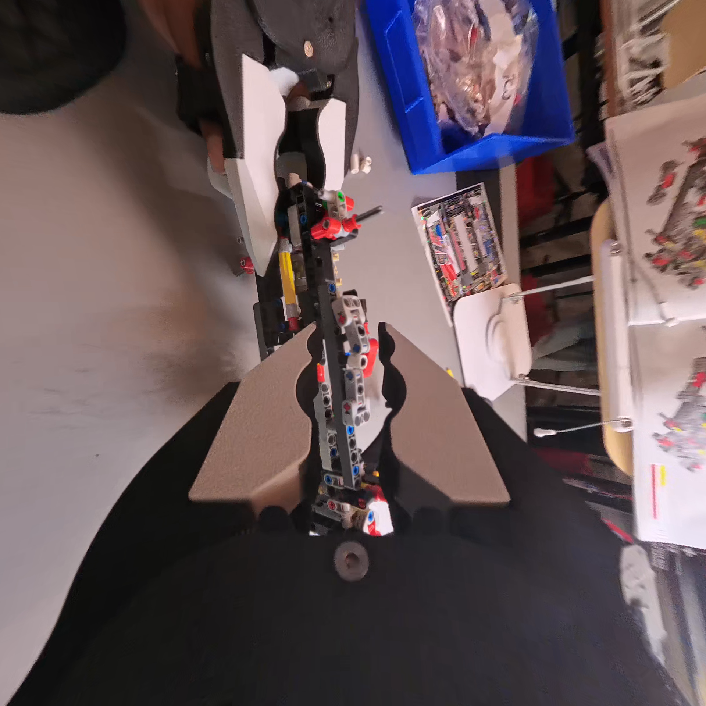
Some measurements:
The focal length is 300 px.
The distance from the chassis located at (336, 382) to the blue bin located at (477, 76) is 40.3 centimetres.
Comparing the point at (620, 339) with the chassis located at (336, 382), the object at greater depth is the point at (620, 339).
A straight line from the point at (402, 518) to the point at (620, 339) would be 30.8 centimetres long.
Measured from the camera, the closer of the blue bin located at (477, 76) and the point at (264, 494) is the point at (264, 494).
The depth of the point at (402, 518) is 20.4 centimetres.
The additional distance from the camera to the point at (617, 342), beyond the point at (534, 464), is 25.1 centimetres.
